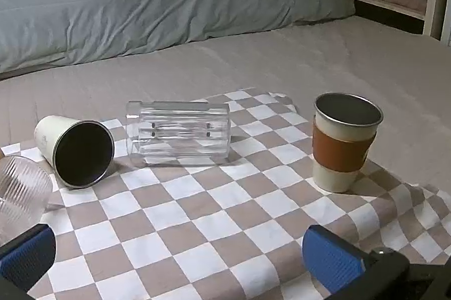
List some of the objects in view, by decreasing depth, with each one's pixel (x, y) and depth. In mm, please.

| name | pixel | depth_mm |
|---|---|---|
| clear ribbed glass | [159, 133] | 472 |
| white cup | [80, 152] | 449 |
| cup with brown sleeve | [345, 126] | 377 |

